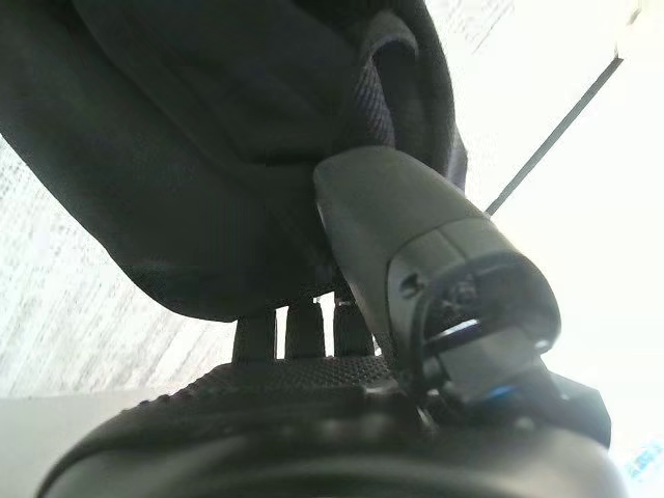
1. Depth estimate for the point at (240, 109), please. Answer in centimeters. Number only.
9.6
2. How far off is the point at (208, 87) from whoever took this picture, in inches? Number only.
3.7
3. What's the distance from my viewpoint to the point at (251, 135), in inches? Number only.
3.8
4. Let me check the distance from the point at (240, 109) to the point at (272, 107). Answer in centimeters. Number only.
1.0
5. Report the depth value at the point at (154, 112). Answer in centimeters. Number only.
9.4
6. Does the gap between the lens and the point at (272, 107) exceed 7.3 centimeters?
Yes.
